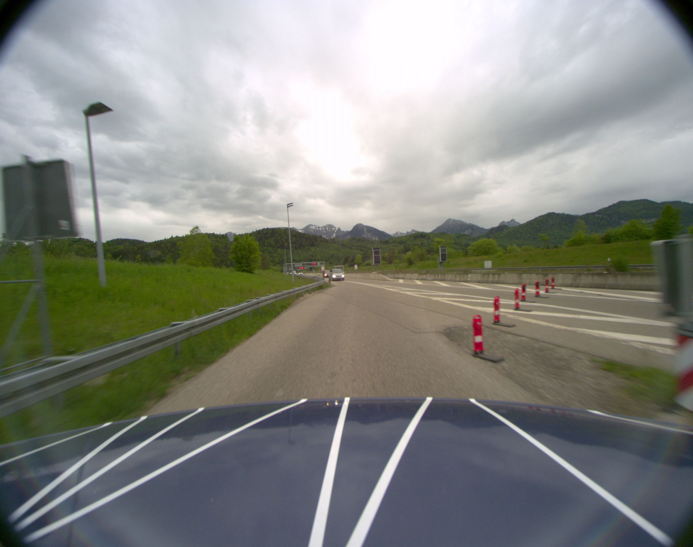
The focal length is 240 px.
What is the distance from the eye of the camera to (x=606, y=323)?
641cm

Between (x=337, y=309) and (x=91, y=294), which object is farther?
(x=337, y=309)

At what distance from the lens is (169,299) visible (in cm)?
891

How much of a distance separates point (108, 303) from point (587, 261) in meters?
46.0

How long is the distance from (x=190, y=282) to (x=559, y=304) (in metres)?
18.5

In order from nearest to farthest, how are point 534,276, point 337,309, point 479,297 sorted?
point 337,309 → point 479,297 → point 534,276

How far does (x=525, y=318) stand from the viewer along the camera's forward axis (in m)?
7.38

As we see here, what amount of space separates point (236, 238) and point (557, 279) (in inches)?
1379

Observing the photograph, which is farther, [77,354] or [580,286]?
[580,286]

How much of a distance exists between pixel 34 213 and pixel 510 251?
67.7 metres

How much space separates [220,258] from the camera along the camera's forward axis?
46.8m

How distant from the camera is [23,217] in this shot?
308 cm

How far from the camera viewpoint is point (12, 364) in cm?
350

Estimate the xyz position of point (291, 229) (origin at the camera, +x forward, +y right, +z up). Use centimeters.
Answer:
(3173, -741, 608)

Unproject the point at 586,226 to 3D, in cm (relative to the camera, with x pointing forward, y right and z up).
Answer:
(4810, 4710, 978)

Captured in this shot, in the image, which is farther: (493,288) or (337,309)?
(493,288)

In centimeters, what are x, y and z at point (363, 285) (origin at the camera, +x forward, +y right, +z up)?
(2436, 155, -95)

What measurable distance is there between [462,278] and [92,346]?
82.1ft

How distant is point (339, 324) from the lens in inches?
302

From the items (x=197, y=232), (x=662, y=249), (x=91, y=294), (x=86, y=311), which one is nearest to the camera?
(x=86, y=311)

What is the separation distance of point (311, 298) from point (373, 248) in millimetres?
32750

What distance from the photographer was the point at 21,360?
3.74 meters

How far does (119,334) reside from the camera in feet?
16.2
